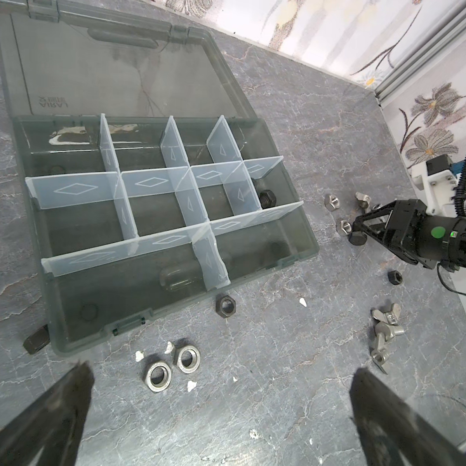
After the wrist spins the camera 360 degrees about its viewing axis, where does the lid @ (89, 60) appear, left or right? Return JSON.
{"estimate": "left"}
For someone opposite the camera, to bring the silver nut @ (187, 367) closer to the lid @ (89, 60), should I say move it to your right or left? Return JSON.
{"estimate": "right"}
